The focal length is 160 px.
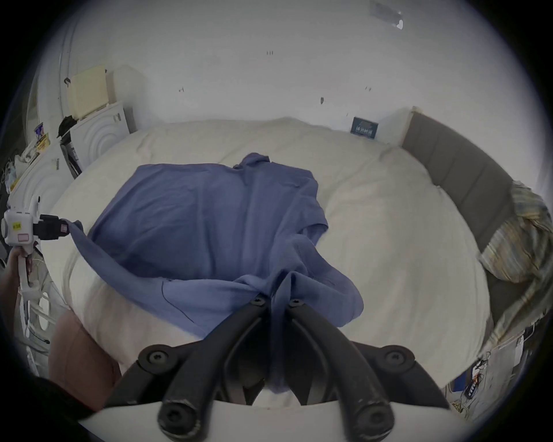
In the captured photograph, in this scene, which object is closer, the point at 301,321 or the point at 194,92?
the point at 301,321

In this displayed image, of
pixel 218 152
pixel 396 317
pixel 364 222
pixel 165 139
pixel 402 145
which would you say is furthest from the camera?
pixel 402 145

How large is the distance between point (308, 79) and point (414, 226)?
0.94m

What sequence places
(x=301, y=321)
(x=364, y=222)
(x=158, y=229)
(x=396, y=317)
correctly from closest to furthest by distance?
(x=301, y=321) < (x=396, y=317) < (x=158, y=229) < (x=364, y=222)

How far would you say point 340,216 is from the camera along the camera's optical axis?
1.119 feet

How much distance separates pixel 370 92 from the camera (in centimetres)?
68.1

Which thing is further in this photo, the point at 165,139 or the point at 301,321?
the point at 165,139

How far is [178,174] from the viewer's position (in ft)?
1.31

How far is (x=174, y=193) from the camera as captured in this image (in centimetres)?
34.8

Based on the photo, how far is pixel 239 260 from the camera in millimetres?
261

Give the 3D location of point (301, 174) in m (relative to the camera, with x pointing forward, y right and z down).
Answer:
(0.401, 0.063, -0.118)

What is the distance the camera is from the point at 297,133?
701mm

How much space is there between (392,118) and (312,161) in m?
0.84

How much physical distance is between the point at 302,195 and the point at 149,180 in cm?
44.0

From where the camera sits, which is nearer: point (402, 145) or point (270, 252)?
point (270, 252)

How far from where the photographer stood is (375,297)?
22.4cm

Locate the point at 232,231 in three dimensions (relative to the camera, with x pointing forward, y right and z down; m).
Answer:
(0.295, -0.080, 0.019)

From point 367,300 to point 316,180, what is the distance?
31.8cm

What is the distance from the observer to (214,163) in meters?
0.43

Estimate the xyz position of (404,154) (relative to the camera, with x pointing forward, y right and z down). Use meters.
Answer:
(0.672, 0.709, -0.370)

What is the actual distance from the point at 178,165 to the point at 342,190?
18.91 inches

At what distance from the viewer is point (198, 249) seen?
0.869 feet

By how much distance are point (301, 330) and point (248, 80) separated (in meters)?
1.16
